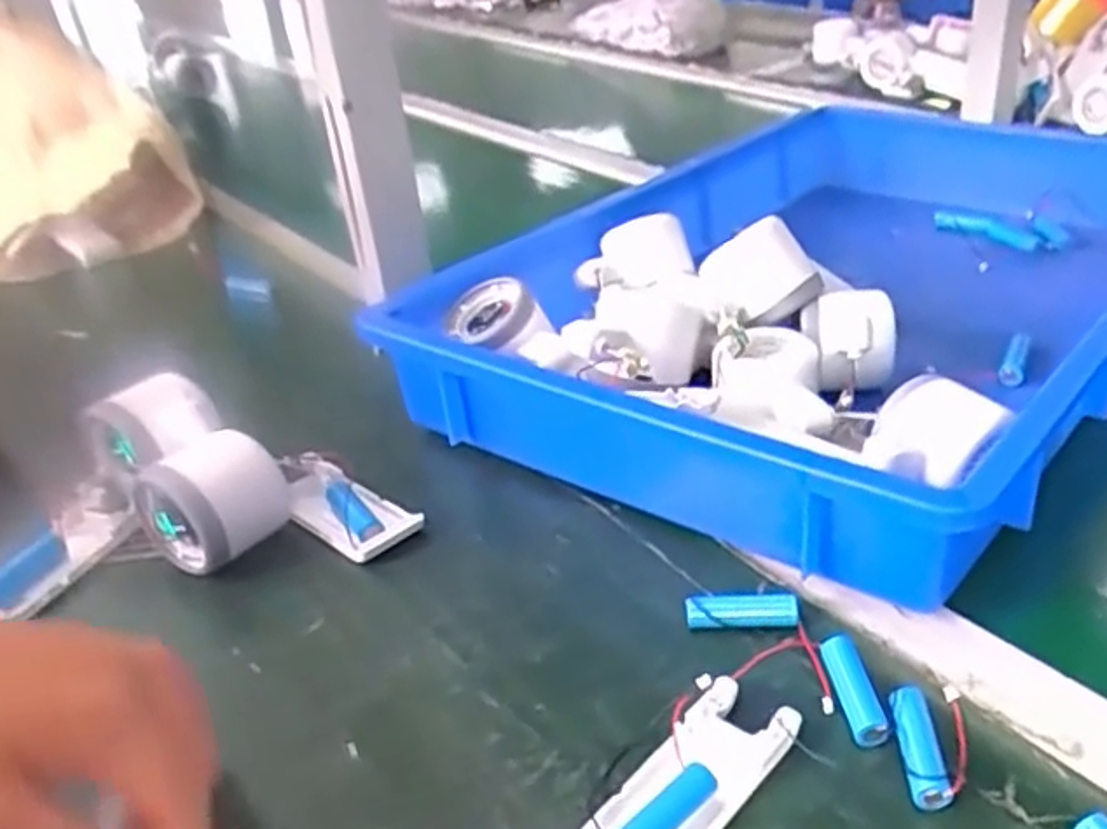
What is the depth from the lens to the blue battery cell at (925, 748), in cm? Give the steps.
Opposite edges: (905, 685), (936, 811)
Actual size across the line of sight ≈ 5.0 cm
Apparent size = √((936 - 905)² + (811 - 685)²) = 130 px
Focal length ≈ 1000 px
Depth = focal length · actual size / apparent size = 1000 · 5.0 / 130 = 38.5 cm
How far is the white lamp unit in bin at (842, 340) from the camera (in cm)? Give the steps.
Opposite edges: (848, 288), (848, 390)
Actual size across the line of sight ≈ 5.9 cm
Apparent size = 390 - 288 = 102 px
Depth = focal length · actual size / apparent size = 1000 · 5.9 / 102 = 57.8 cm
